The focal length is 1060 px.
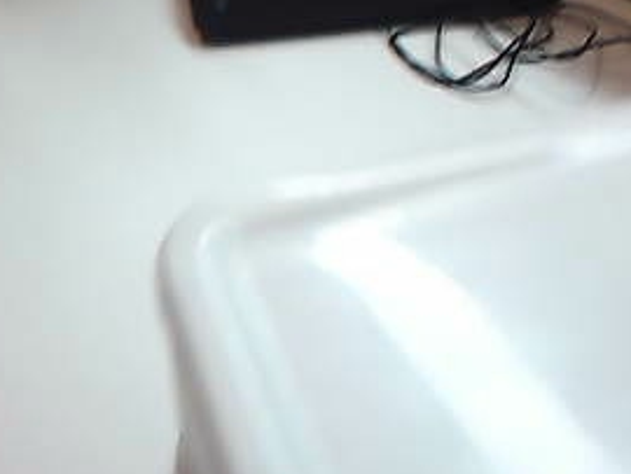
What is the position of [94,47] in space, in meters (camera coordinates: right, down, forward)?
(-0.156, -0.133, 0.746)

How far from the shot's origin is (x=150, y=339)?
529 millimetres

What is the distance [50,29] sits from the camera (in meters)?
0.767

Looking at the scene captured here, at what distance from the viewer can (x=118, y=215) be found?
602mm

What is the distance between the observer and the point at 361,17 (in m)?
0.748

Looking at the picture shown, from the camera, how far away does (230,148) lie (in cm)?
65.1

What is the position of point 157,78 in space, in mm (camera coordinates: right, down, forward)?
(-107, -107, 714)

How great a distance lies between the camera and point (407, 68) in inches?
28.28

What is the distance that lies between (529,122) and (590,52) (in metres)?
0.105

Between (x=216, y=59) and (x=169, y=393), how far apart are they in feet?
0.989

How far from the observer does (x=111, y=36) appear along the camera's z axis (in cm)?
75.7

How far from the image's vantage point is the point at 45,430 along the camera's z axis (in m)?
0.488

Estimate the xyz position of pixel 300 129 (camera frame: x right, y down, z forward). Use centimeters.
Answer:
(-1.0, -6.7, 66.5)

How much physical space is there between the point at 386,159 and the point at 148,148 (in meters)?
0.146

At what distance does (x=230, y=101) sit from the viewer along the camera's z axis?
69.0cm
